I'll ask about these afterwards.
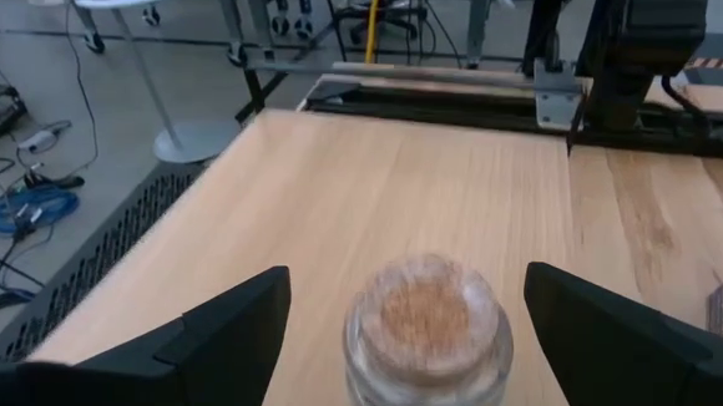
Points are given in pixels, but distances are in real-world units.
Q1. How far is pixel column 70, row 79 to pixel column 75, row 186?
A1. ~121 centimeters.

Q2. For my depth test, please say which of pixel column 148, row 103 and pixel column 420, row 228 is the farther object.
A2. Pixel column 148, row 103.

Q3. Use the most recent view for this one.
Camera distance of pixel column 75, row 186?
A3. ~169 centimeters.

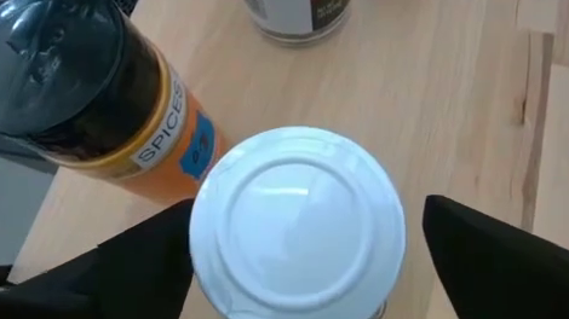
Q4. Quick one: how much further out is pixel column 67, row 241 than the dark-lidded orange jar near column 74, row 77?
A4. ~11 centimeters.

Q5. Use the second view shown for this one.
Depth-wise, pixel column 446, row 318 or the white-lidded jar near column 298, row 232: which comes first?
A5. The white-lidded jar near column 298, row 232.

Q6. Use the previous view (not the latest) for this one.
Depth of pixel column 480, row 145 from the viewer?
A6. ~23 centimeters.

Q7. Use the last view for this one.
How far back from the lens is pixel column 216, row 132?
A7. ~17 centimeters.

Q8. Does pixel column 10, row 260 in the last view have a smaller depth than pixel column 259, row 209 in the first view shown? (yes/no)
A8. No.

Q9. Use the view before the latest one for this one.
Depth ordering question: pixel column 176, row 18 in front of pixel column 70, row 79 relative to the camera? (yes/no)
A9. No.

